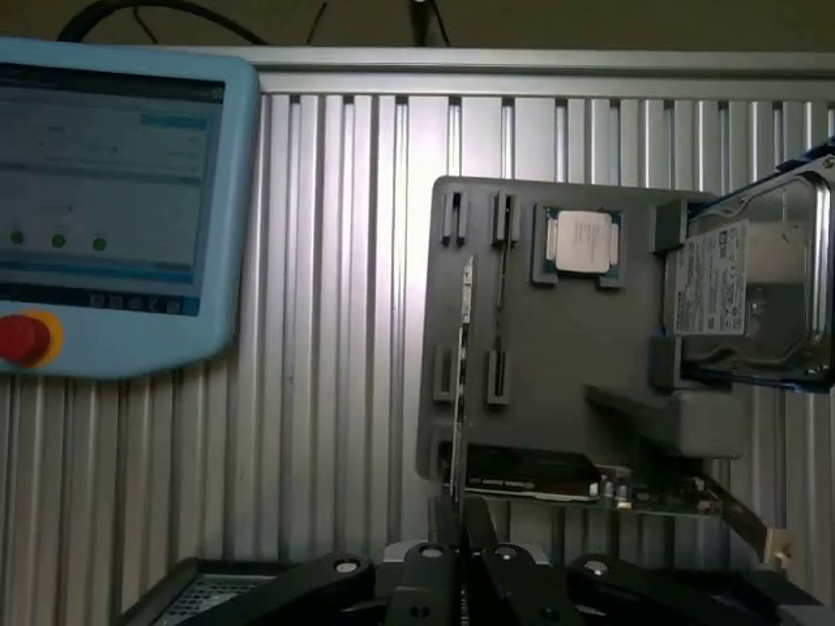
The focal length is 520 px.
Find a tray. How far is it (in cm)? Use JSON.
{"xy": [560, 351], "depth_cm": 36.6}
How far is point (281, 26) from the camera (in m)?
1.305
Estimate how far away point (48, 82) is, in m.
0.355
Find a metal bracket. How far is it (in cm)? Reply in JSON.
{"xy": [748, 524], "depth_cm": 25.7}
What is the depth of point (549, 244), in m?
0.357
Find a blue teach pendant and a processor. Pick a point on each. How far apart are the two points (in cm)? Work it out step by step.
Blue teach pendant: at (110, 197), depth ≈ 35.0 cm
Processor: at (583, 244), depth ≈ 35.5 cm
Gap across the image ≈ 32.8 cm
Depth gap = 35.5 − 35.0 = 0.5 cm
Total distance = √(gap across the image² + depth gap²) = √(32.8² + 0.5²) = 32.8 cm
